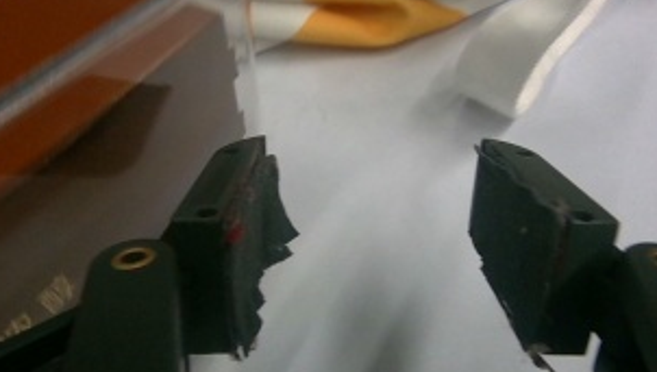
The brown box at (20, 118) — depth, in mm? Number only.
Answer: 83
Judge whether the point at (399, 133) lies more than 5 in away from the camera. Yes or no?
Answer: yes
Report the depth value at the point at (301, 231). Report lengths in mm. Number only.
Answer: 143
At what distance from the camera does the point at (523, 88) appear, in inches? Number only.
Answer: 5.5
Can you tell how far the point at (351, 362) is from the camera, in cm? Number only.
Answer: 12.3
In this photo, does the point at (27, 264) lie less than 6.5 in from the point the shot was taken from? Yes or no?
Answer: yes
